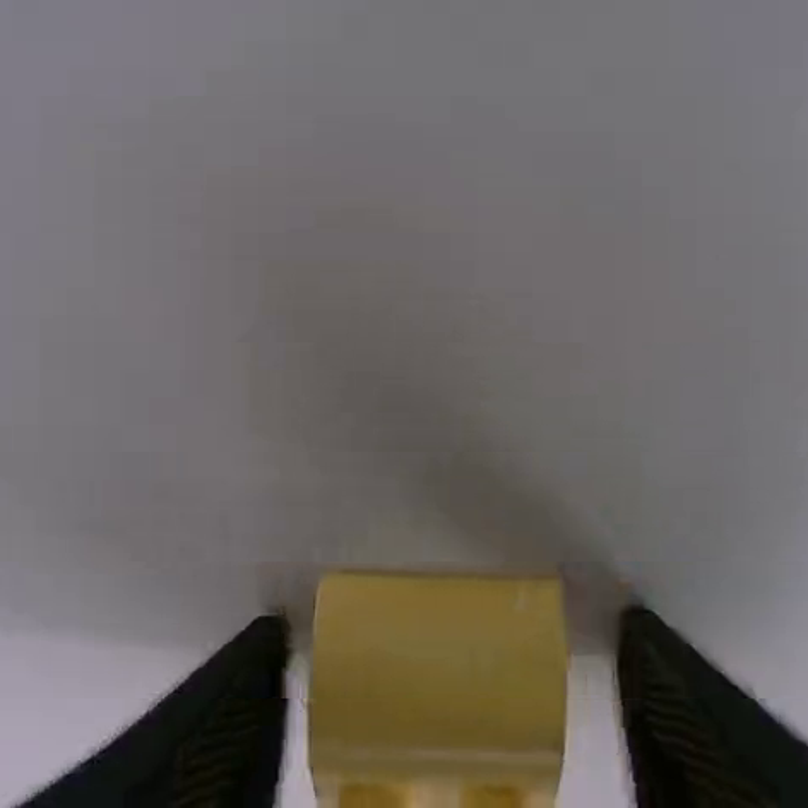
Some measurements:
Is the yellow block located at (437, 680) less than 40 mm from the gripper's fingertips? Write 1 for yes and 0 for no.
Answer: 1
